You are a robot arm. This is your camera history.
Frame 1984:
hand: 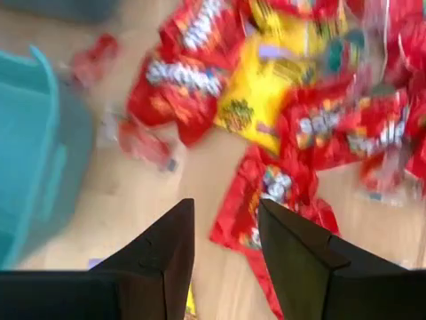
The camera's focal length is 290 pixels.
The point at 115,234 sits 0.222 m from the camera.
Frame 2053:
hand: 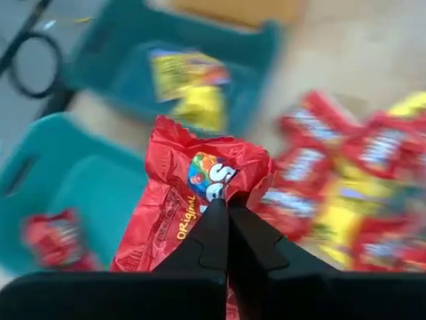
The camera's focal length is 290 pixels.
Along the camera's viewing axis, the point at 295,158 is 0.310 m out.
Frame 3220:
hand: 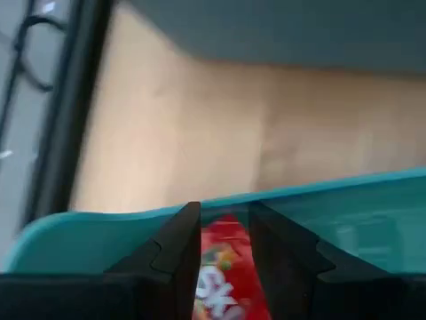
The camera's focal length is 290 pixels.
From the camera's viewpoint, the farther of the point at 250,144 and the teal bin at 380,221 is the point at 250,144.
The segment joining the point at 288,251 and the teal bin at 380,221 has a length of 0.088 m.
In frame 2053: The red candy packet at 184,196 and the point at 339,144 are 0.250 m apart.
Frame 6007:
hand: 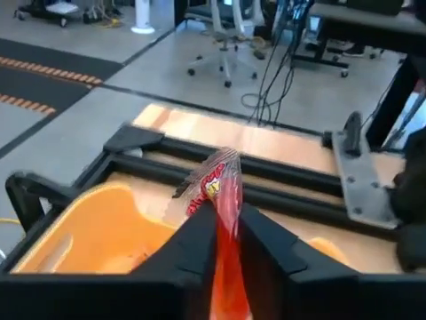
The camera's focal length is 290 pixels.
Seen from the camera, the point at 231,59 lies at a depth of 2.827 m.
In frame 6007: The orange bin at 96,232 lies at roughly 0.223 m from the camera.
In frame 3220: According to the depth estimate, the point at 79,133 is 0.184 m from the camera.
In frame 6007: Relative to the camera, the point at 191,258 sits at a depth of 0.063 m.
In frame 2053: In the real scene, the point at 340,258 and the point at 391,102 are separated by 0.195 m, point to point.
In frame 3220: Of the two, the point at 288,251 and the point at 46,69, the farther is the point at 46,69.
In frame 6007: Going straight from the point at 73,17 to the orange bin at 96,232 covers 3.889 m.
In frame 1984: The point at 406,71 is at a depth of 0.205 m.
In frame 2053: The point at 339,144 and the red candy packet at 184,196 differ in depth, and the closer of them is the red candy packet at 184,196.
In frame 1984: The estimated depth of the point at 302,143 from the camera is 0.212 m.
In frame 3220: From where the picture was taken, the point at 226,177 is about 0.160 m away.
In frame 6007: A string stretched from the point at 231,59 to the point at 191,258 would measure 2.948 m.
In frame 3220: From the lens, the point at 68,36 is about 0.184 m away.
